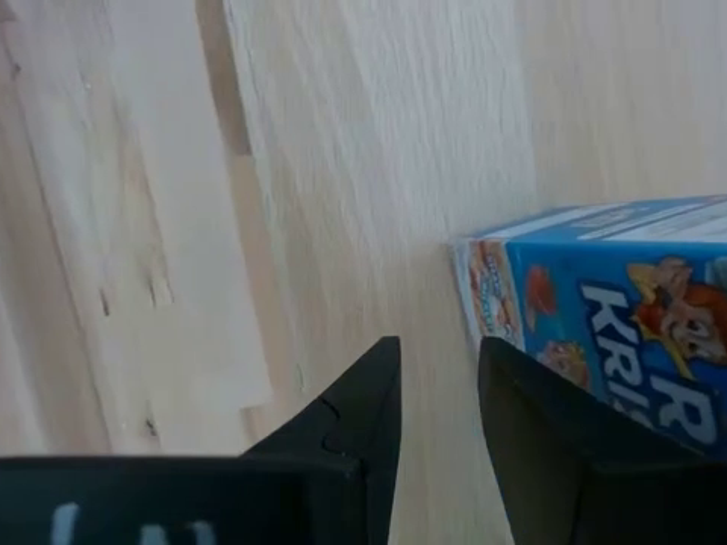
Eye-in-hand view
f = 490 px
(1) Order the shelf located at (359, 152) and the blue box located at (692, 317) by distance to the camera: which is closest?
Solution: the blue box
(2) Please report how much more distance separates the camera from the point at (44, 79) than from the point at (462, 460). A rough figure will do. Write numbers in words.
Solution: one hundred eight millimetres
(3) Range to the point at (592, 117)? A rough figure will do. Write numbers in words.
Solution: one hundred fifty-eight millimetres
(4) Give the depth of the point at (521, 132) relative to the camera. A rough figure will do. Write numbers in words.
Solution: one hundred fifty-six millimetres
(5) How far from the camera would you say the point at (330, 218) is? A rough figure will do. Write numbers in words.
Solution: one hundred fifty-two millimetres
(6) Let me know how far beyond the point at (620, 488) the point at (724, 50) sits along the viewing direction. A rough figure will do. Write numbers in words.
Solution: one hundred twelve millimetres
